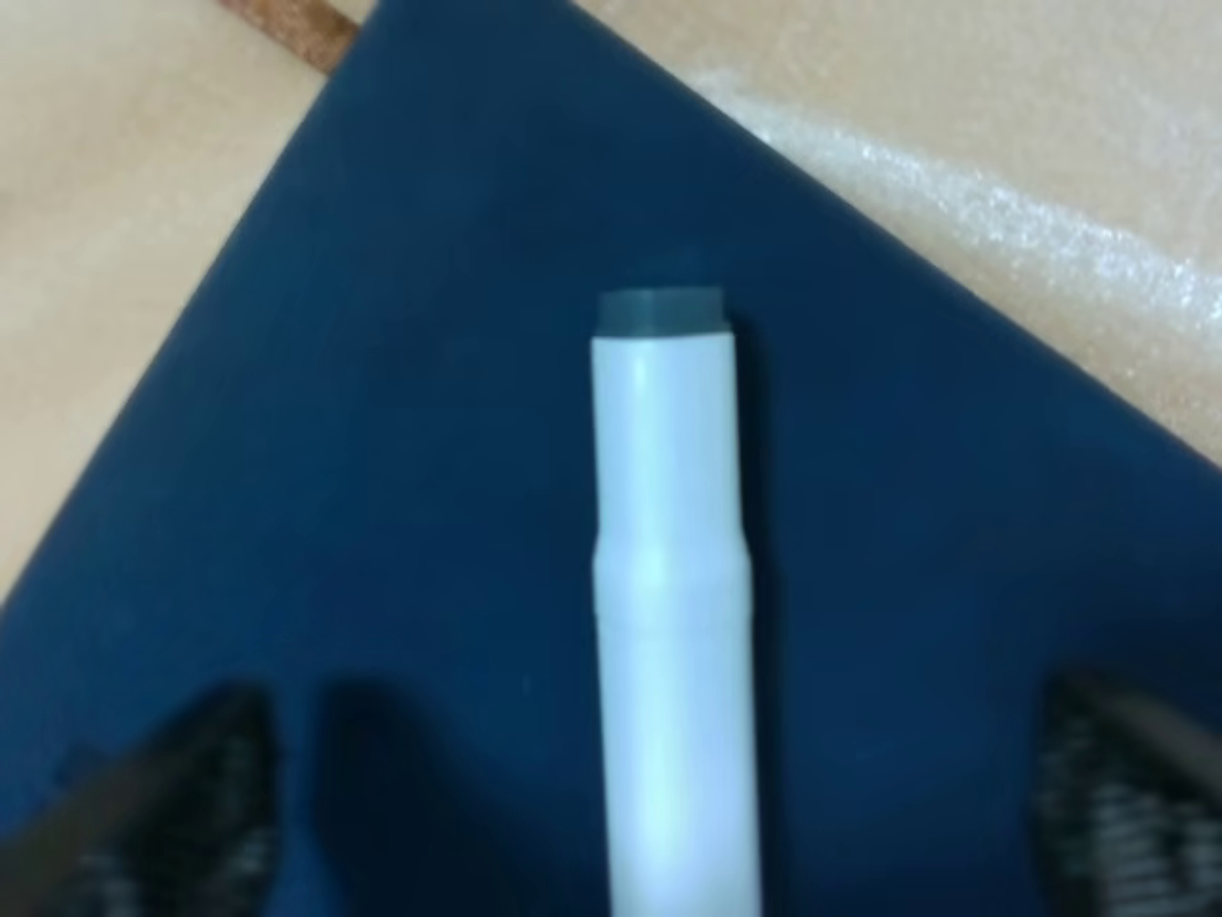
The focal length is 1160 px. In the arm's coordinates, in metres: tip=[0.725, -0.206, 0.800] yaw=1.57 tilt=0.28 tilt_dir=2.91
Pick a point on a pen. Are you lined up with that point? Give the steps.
Pen: pixel (667, 612)
Spot straight below the gripper: (622, 699)
Error right in the picture ≈ 0.005 m
Error up in the picture ≈ 0.010 m
Picture right, in the arm's axes = (cos(yaw), sin(yaw)) = (cos(1.57), sin(1.57)) = (0.001, 1.000)
Picture up, in the arm's axes = (-sin(yaw), cos(yaw)) = (-1.000, 0.001)
Move = error right × picture right + error up × picture up = 0.005 × (0.001, 1.000) + 0.010 × (-1.000, 0.001) = (-0.010, 0.005) m
Target = tip + move = (0.725, -0.206) + (-0.010, 0.005) = (0.715, -0.201) m
Distance to move = √((-0.010)² + 0.005²) = 0.011 m
Lined up (within 0.02 m)? 0.011 < 0.02, so yes
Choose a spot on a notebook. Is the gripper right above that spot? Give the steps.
Notebook: pixel (384, 478)
Spot straight below the gripper: (622, 699)
Error right in the picture ≈ -0.029 m
Error up in the picture ≈ 0.023 m
Picture right, in the arm's axes = (cos(yaw), sin(yaw)) = (cos(1.57), sin(1.57)) = (0.001, 1.000)
Picture up, in the arm's axes = (-sin(yaw), cos(yaw)) = (-1.000, 0.001)
Move = error right × picture right + error up × picture up = -0.029 × (0.001, 1.000) + 0.023 × (-1.000, 0.001) = (-0.023, -0.029) m
Target = tip + move = (0.725, -0.206) + (-0.023, -0.029) = (0.702, -0.235) m
Distance to move = √((-0.023)² + (-0.029)²) = 0.037 m
Lined up (within 0.02 m)? 0.037 ≥ 0.02, so no
